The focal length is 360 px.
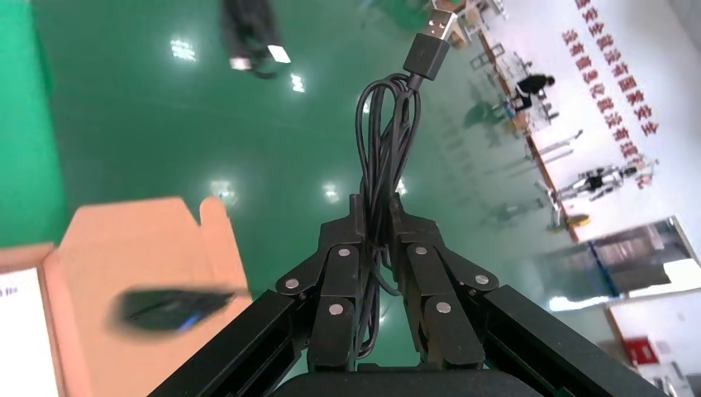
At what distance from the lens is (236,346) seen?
0.258 ft

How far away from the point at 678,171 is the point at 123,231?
4152 millimetres

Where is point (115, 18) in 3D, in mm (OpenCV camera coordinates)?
(-419, -325, 630)

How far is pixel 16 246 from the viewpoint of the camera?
1.310ft

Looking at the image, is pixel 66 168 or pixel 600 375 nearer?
pixel 600 375

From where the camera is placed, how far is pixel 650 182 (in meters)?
3.221

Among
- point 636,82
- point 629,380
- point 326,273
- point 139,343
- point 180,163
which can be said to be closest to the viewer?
point 629,380

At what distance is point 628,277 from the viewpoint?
10.889ft

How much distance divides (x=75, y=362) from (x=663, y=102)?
4239 millimetres

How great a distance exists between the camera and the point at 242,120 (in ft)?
2.490

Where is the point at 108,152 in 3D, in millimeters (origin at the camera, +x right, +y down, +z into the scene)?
(-367, -75, 537)

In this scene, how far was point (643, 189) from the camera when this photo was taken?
3.246 meters

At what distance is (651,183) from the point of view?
3.219m

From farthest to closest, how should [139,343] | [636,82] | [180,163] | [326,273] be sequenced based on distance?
[636,82]
[180,163]
[139,343]
[326,273]

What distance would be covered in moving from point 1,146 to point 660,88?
425.3 centimetres

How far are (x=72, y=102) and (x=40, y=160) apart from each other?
112 millimetres

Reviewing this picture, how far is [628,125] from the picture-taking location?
325.8 centimetres

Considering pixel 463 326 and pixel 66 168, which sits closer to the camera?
pixel 463 326

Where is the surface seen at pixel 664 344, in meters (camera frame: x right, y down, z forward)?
(2.827, 1.289, 3.245)

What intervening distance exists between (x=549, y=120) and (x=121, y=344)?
391.7 cm

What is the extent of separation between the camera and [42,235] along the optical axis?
0.426 m

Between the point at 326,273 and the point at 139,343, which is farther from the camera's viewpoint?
the point at 139,343

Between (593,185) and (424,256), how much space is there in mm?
3998
